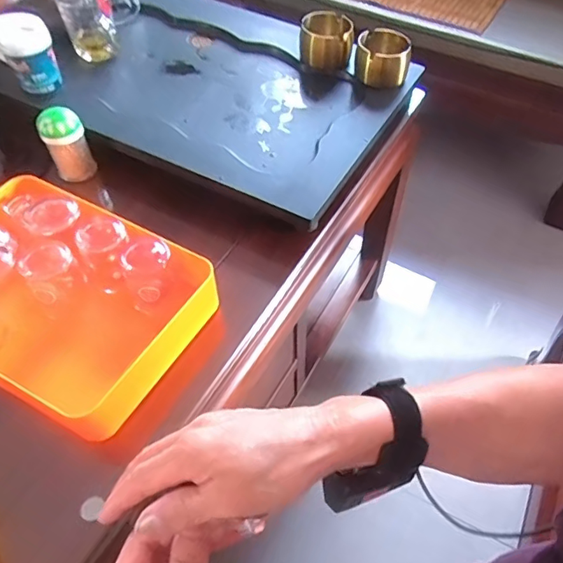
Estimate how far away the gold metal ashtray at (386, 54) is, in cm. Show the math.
Edge pixels: (383, 27), (383, 89)
Real size: about 9.0 cm
Size in the image = 89 - 27 = 62 px
Focal length: about 510 px
Depth = focal length * real size / size in the image = 510 * 9.0 / 62 = 74.0 cm
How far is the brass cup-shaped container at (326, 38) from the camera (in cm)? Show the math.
Edge pixels: (326, 10), (326, 73)
Real size: about 9.4 cm
Size in the image = 73 - 10 = 63 px
Depth = focal length * real size / size in the image = 510 * 9.4 / 63 = 76.1 cm
